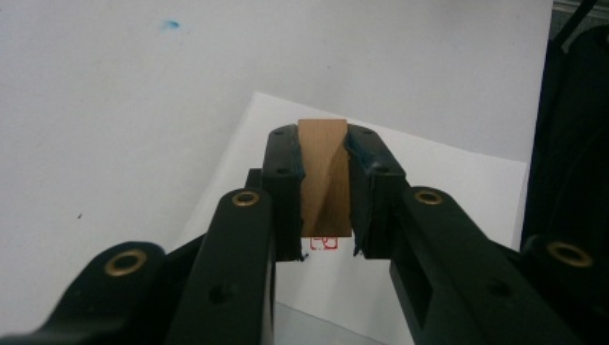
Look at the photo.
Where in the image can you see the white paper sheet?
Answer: <466, 184>
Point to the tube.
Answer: Not in frame
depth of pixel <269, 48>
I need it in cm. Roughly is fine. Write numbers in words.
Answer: Nineteen centimetres
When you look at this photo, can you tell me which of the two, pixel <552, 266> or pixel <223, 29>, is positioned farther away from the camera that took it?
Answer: Pixel <223, 29>
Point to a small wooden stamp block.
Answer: <325, 176>
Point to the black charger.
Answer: Not found
